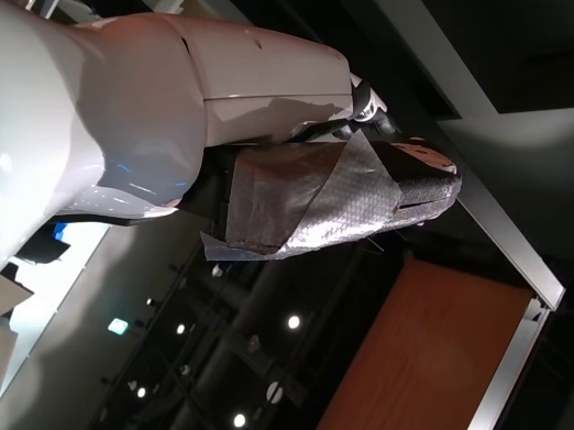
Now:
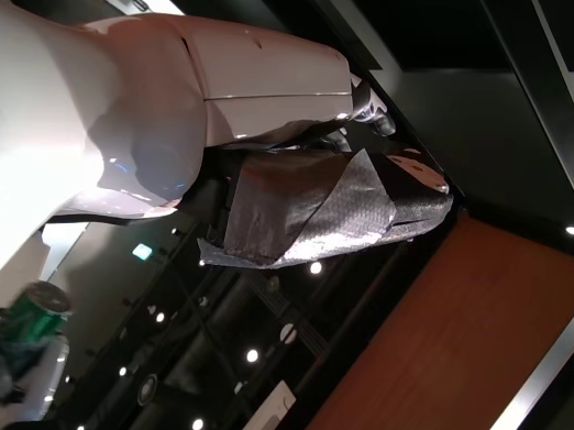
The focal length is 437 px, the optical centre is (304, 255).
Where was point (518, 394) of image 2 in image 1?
[475, 421]
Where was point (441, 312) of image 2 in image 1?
[399, 352]
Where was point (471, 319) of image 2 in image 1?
[426, 355]
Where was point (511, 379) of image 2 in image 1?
[468, 408]
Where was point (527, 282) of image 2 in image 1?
[470, 313]
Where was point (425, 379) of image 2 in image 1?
[391, 419]
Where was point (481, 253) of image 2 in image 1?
[428, 291]
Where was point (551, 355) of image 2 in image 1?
[499, 380]
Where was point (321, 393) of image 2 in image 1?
out of view
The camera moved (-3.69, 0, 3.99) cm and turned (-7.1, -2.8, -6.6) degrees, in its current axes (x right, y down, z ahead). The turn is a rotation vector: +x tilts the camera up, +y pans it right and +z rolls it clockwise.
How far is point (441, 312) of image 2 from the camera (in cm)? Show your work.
Same point in image 1: (399, 352)
Lens distortion: small
With the camera's turn undone = (399, 352) rotated by (7.1, 2.8, 6.6) degrees = (411, 309)
Disparity in x = 411 − 441 = -30 px
Pixels from centre = 411 − 304 = 107 px
Depth = (focal length × move right − pixels from centre × move ahead) / disparity = (437 × (-3.69) − 107 × 3.99) / (-30) = (-1612.53 − 426.93) / (-30) = -2039.46 / (-30) = 68.0 cm
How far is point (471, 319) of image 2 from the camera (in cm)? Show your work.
Same point in image 1: (426, 355)
Lens distortion: small
With the camera's turn undone = (426, 355) rotated by (7.1, 2.8, 6.6) degrees = (437, 315)
Disparity in x = 437 − 471 = -34 px
Pixels from centre = 437 − 304 = 133 px
Depth = (focal length × move right − pixels from centre × move ahead) / disparity = (437 × (-3.69) − 133 × 3.99) / (-34) = (-1612.53 − 530.67) / (-34) = -2143.2 / (-34) = 63.0 cm
